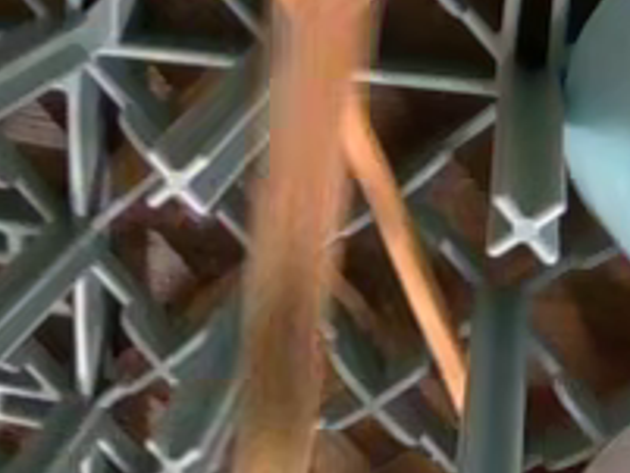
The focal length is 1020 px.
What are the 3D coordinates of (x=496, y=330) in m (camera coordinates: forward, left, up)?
(0.219, -0.038, -0.019)

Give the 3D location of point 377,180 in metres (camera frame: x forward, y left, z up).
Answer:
(0.224, -0.013, 0.013)

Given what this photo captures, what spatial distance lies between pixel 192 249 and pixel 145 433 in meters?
0.057

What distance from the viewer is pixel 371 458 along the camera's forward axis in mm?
277

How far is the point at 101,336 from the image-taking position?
0.879ft

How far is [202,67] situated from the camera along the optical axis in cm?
23.4

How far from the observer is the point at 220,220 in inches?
10.21

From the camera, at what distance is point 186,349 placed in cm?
25.8

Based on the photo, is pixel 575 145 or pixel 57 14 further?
pixel 57 14

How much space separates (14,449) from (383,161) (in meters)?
0.148

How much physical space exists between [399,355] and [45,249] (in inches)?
3.50

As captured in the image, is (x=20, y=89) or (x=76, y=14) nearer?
(x=20, y=89)

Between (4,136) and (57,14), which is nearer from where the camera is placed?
(57,14)

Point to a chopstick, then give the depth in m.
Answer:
[286,299], 0.097 m

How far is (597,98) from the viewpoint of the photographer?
185 mm

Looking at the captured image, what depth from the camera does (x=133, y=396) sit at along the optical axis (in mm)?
279

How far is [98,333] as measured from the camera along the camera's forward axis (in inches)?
10.47

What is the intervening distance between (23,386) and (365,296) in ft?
0.318
